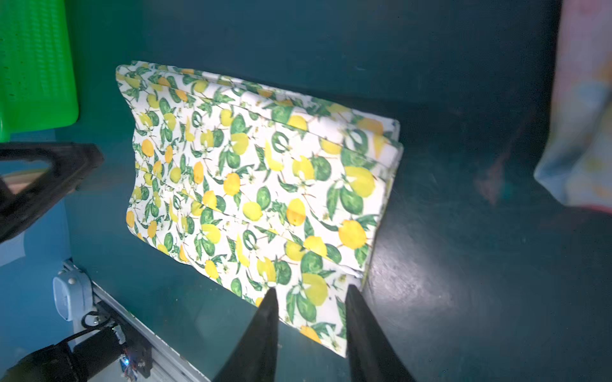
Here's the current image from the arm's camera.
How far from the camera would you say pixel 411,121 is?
157 millimetres.
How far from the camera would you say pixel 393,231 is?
172 millimetres.
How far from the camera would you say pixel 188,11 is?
246 millimetres.
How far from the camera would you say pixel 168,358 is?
375 millimetres.
